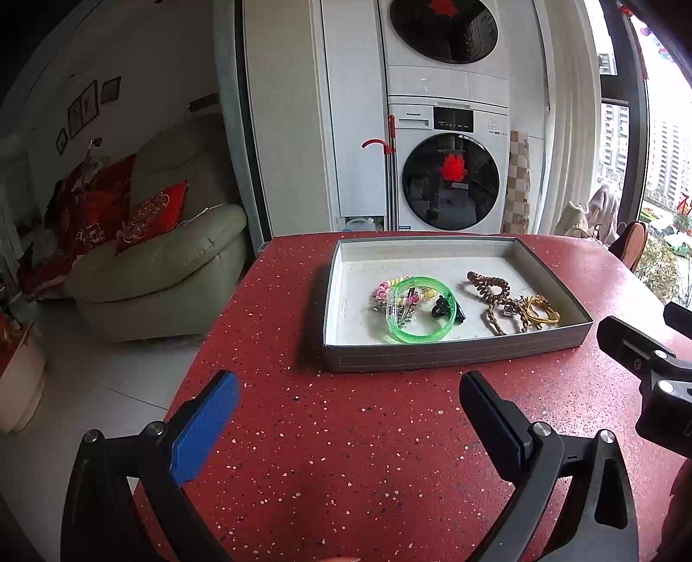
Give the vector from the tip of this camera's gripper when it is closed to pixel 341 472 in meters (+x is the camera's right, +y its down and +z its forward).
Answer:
(-0.005, 0.092, 0.030)

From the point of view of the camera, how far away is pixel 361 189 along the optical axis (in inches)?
48.50

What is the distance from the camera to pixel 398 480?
15.2 centimetres

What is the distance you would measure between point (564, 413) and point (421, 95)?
1.234 metres

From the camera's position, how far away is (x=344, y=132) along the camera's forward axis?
106.6 cm

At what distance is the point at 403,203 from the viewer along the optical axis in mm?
1210

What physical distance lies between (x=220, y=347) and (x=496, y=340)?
286mm

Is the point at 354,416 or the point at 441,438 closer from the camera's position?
the point at 441,438

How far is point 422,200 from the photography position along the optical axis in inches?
46.97

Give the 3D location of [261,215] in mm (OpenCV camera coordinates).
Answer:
(-363, -333, 1032)

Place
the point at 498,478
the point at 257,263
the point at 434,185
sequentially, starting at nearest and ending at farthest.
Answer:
1. the point at 498,478
2. the point at 257,263
3. the point at 434,185

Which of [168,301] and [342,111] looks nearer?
[168,301]

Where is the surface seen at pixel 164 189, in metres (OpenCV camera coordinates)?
(-0.954, -0.549, 1.064)

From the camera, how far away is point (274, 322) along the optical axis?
306 mm

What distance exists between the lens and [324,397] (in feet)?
0.715

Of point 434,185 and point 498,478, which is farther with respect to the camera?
point 434,185

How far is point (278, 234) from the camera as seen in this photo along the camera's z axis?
1067 millimetres

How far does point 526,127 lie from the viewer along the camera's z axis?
3.305 feet

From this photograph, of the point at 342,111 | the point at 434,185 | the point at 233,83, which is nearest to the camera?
the point at 233,83

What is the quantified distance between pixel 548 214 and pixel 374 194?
905mm

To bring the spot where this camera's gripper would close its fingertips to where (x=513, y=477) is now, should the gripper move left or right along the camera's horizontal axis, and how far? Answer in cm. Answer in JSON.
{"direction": "right", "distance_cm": 5.0}

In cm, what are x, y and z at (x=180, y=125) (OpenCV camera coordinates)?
(-97.7, -98.7, 108.1)

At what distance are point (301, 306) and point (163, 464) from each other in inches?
11.00

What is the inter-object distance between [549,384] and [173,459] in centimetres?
28.0

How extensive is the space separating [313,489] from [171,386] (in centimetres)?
101.2

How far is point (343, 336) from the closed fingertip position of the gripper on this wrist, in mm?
141

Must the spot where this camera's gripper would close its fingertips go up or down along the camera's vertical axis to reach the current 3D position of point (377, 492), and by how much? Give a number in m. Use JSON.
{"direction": "down", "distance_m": 0.100}
